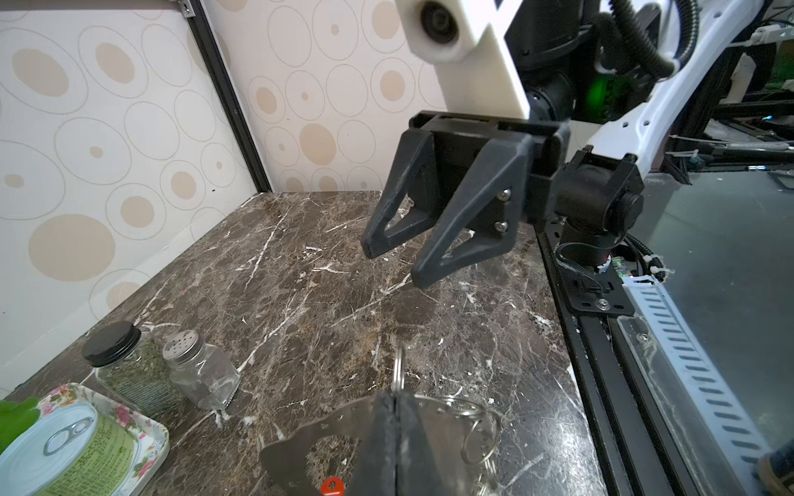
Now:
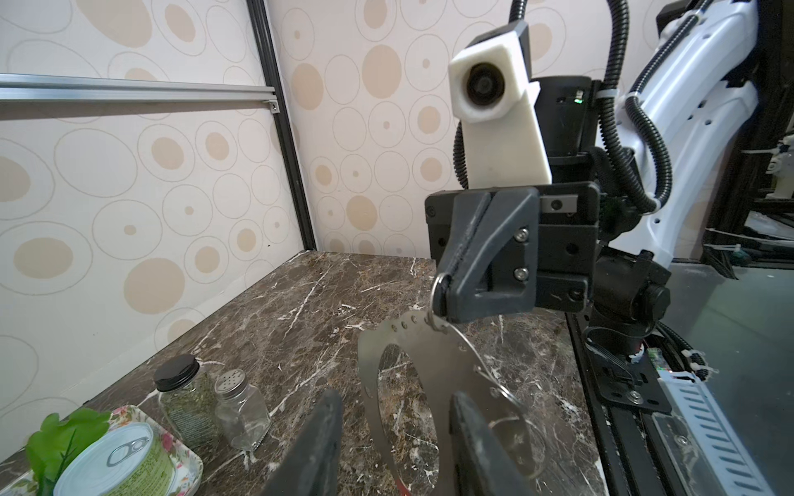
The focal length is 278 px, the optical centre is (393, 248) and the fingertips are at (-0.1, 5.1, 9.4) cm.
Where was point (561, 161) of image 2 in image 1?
[562, 51]
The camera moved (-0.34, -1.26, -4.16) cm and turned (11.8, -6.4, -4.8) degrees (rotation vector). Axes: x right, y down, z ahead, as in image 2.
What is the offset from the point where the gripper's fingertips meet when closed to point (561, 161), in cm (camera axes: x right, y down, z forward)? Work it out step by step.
Same point in image 1: (562, 51)
Lens distortion: small, but non-square pixels can throw off triangulation
Depth by eye ≈ 21.6 cm
Right of the camera ≈ 13.1 cm
Down from the camera ≈ -6.3 cm
From the fingertips = (right, down, depth) - fingertips = (13.1, -6.3, 21.6) - (-0.1, 5.1, 9.4) = (13.2, -11.4, 12.2) cm
Would the fingertips close on that exact spot? no
